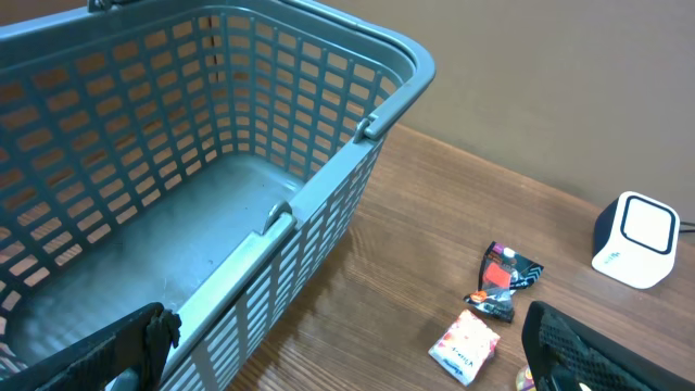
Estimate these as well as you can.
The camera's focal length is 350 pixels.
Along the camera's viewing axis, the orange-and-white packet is 40 centimetres out.
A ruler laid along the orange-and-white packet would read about 7 centimetres.
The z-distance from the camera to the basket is 48 centimetres.
